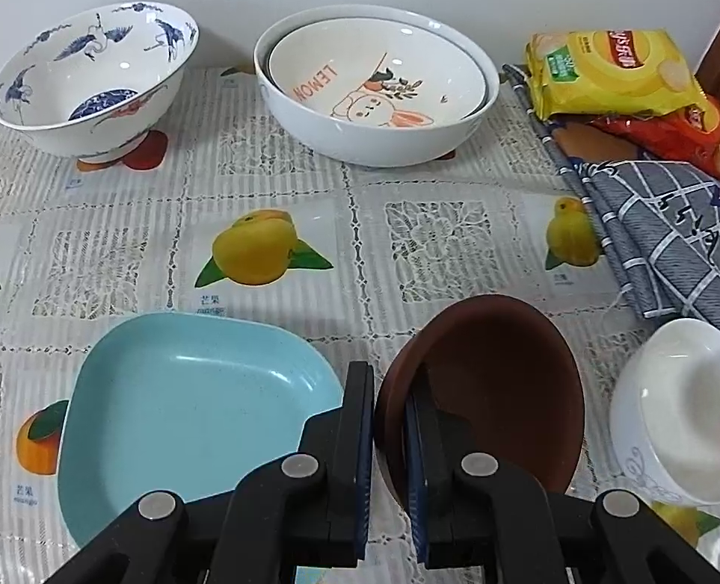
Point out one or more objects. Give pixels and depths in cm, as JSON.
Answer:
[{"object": "light blue square plate", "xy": [191, 413], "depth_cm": 22.7}, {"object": "LEMON plate", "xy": [377, 77], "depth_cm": 39.5}, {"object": "blue-and-white patterned bowl", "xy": [93, 77], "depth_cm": 33.7}, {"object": "dark brown bowl", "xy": [497, 383], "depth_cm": 12.6}, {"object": "large white bowl", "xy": [362, 137], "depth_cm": 28.6}]

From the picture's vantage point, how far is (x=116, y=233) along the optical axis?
0.29 m

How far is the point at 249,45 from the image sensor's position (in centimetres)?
39.7

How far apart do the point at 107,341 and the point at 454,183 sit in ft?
0.87

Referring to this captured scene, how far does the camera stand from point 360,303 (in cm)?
28.9

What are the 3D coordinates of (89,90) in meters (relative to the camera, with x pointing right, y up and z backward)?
(-0.250, 0.177, -0.337)

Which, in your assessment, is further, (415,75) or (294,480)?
(415,75)

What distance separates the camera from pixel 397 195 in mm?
329

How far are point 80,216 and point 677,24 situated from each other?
0.71 metres

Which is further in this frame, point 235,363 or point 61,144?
point 61,144

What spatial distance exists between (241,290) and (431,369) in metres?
0.18

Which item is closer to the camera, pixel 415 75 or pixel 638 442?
pixel 638 442

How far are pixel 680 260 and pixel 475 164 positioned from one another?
0.19 metres

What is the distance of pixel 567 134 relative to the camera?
0.39m

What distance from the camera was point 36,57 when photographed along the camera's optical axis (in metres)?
0.29

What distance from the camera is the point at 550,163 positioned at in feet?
1.26

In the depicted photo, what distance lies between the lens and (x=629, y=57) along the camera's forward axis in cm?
34.6

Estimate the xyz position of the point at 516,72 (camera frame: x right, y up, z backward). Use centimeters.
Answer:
(16.7, 23.6, -43.5)
